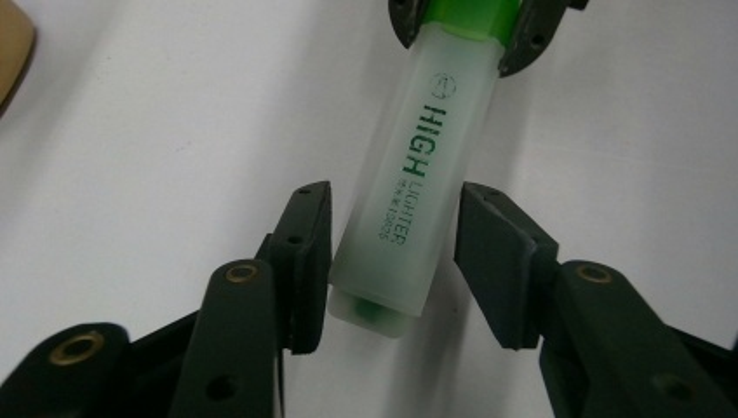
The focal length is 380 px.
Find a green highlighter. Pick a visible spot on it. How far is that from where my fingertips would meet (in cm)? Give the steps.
Where the fingertips would meet: at (401, 234), depth ≈ 11.4 cm
Green highlighter: at (390, 246), depth ≈ 8.6 cm
Forward = object depth − fingertip depth = 8.6 − 11.4 = -2.8 cm
Right of the fingertips ≈ -0.5 cm
Down from the fingertips ≈ 0.1 cm
Total distance = √(forward² + right² + down²) = √((-2.8)² + (-0.5)² + 0.1²) = 2.8 cm
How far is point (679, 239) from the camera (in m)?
0.114
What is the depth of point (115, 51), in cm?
17.6
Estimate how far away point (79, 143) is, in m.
0.163
